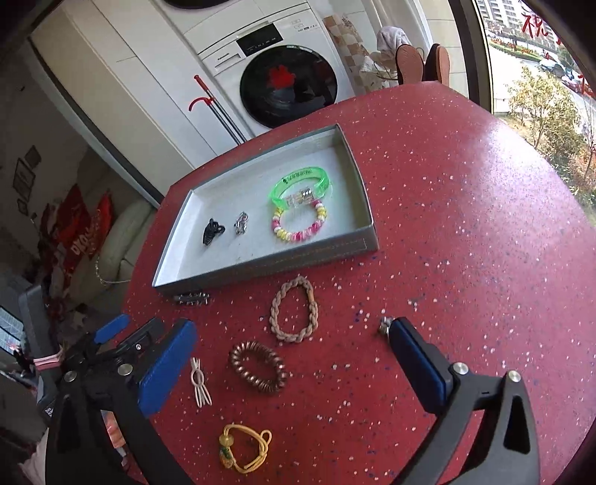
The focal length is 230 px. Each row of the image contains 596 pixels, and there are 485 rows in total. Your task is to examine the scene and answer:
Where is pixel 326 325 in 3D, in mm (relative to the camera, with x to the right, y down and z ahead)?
(29, 59, 185)

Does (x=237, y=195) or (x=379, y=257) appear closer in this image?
(x=379, y=257)

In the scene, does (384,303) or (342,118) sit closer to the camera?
(384,303)

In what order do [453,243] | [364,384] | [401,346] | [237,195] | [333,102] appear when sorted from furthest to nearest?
1. [333,102]
2. [237,195]
3. [453,243]
4. [364,384]
5. [401,346]

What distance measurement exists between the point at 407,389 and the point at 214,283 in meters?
0.222

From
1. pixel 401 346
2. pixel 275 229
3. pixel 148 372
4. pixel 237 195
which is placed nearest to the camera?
pixel 148 372

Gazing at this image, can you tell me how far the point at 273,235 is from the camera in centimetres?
26.6

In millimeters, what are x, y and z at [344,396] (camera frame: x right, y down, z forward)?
(39, 107, 147)

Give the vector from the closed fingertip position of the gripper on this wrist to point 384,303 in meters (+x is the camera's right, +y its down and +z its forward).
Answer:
(0.074, 0.003, 0.043)

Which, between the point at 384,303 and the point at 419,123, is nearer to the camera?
the point at 384,303

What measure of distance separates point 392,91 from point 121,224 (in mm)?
1234

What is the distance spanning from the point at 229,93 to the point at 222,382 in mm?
1215

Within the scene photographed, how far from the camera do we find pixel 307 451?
12.9cm

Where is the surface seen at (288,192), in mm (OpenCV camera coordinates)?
(-5, -82, 296)

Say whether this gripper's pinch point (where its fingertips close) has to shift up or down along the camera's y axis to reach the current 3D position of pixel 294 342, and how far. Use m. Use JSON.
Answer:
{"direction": "down", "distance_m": 0.039}

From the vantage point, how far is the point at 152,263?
391 millimetres

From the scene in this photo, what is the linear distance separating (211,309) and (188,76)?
3.967ft

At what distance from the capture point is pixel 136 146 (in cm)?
80.6

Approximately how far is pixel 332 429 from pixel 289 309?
0.115 m

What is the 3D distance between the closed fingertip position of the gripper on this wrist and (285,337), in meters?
0.069

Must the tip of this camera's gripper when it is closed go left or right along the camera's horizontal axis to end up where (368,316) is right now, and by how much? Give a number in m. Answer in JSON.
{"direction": "right", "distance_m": 0.061}

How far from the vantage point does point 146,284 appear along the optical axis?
1.190 ft

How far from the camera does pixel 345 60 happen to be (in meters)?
0.845

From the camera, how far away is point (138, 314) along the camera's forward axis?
328 millimetres

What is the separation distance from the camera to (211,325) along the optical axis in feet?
0.790

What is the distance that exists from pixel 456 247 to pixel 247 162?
1.054ft

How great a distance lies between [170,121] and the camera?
2.834ft
